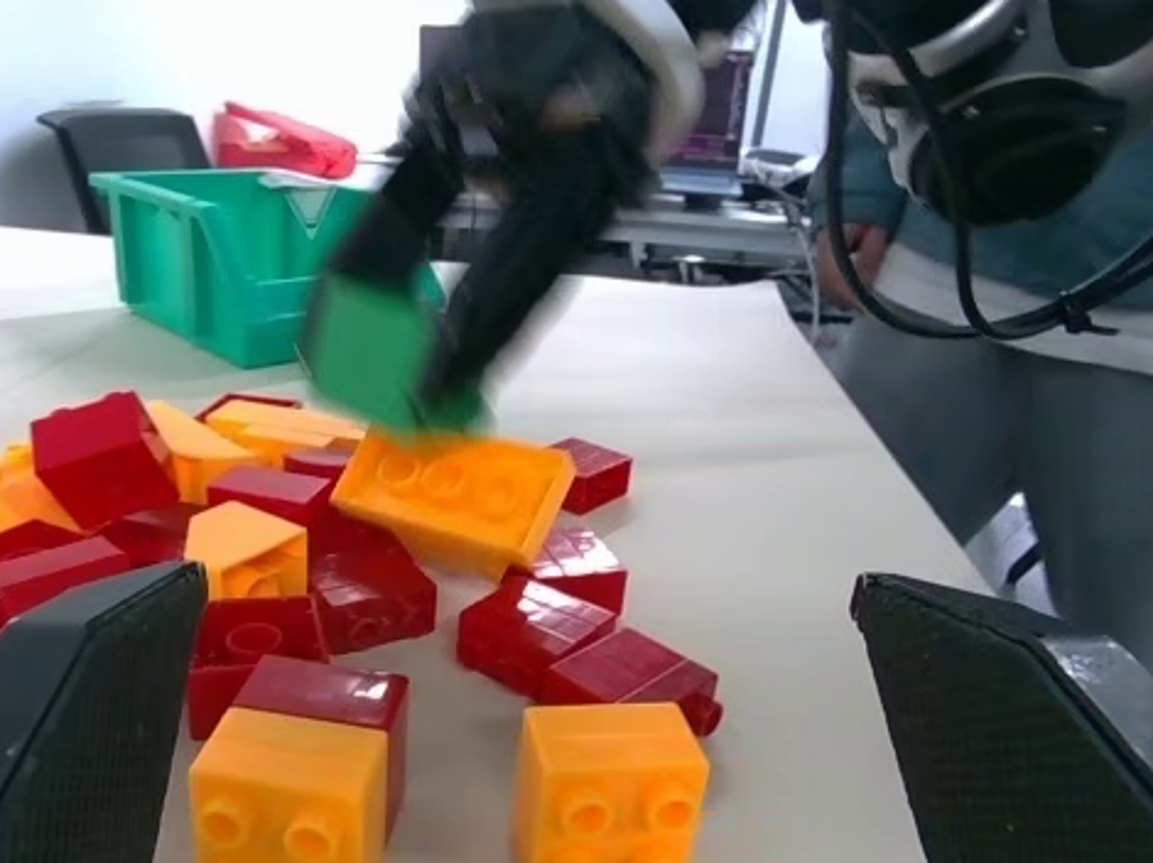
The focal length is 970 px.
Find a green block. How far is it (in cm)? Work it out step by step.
Position in the image: (369, 346)
Edges: (378, 424), (418, 303)
Span in the image = √((418 − 378)² + (424 − 303)²) = 127 px
True span ≈ 3.4 cm
Depth = focal length × true span ÷ span in the image = 970 × 3.4 ÷ 127 = 26.0 cm
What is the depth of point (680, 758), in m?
0.179
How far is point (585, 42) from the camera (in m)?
0.216
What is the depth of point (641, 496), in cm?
37.4
